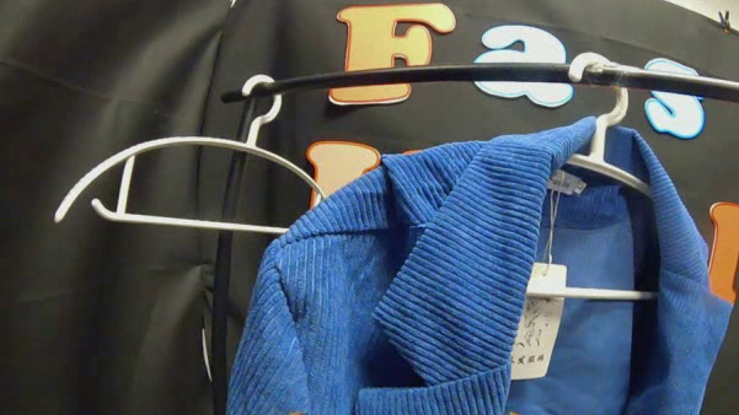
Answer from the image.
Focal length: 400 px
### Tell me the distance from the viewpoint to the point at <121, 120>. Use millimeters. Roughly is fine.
658mm

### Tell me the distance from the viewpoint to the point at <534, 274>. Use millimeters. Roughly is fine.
235mm

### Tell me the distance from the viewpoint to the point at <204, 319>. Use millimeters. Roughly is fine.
867mm

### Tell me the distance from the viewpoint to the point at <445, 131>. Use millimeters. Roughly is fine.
778mm

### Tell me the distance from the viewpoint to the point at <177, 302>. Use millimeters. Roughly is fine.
810mm

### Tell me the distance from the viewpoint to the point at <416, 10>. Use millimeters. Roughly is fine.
831mm

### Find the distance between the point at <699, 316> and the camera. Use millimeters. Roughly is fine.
201mm

